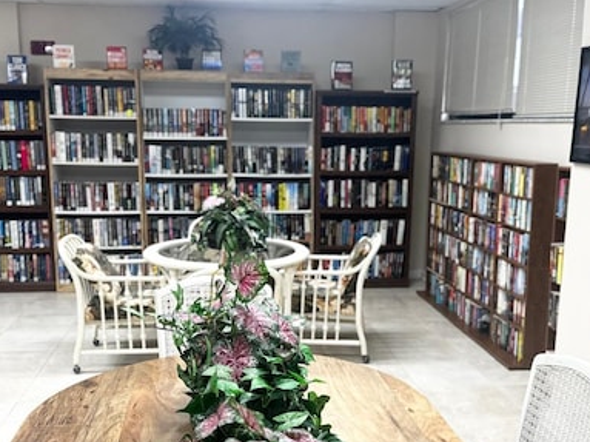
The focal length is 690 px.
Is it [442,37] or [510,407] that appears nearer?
[510,407]

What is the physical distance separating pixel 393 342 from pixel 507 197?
1269 mm

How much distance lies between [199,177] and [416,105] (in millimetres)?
2135

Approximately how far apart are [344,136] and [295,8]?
1281 mm

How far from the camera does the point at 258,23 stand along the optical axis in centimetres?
669

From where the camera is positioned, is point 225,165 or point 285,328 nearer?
point 285,328

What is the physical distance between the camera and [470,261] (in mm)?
5238

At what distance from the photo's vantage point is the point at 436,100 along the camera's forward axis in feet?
22.7

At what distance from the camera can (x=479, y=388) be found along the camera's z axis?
4.04 meters

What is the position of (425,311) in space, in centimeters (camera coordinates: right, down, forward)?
(109, 76, 577)

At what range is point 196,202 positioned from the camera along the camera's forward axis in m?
6.44

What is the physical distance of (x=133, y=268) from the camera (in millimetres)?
6001

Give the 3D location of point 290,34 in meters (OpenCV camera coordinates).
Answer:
(-0.04, -1.77, 6.76)

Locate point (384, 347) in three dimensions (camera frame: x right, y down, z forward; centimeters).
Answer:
(62, 88, 479)

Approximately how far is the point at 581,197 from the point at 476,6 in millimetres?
3196

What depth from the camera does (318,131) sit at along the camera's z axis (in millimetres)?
6388

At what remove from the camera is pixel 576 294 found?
10.8 ft

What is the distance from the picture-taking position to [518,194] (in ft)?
14.6

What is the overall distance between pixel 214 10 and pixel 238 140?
121 centimetres

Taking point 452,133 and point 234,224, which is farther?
point 452,133

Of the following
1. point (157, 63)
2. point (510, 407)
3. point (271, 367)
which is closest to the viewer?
point (271, 367)

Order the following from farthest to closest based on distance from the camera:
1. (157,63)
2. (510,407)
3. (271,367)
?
1. (157,63)
2. (510,407)
3. (271,367)

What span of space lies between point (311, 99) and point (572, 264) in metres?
3.57
